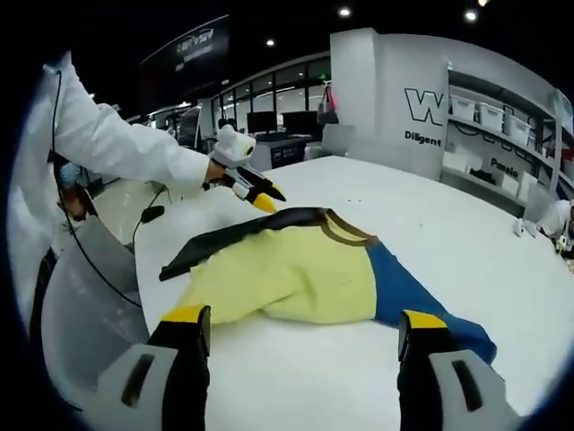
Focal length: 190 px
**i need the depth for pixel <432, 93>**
153.2 cm

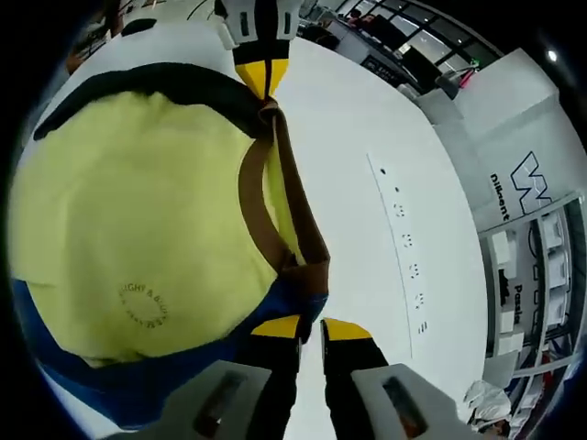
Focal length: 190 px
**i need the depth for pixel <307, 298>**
11.8 cm

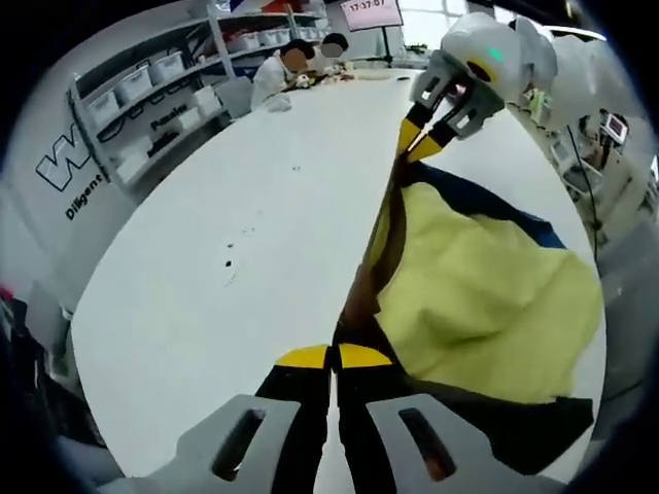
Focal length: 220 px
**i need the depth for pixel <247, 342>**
20.5 cm

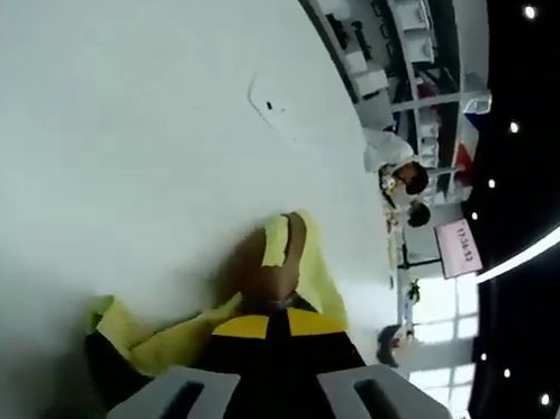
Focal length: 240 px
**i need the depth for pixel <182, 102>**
14.6 cm

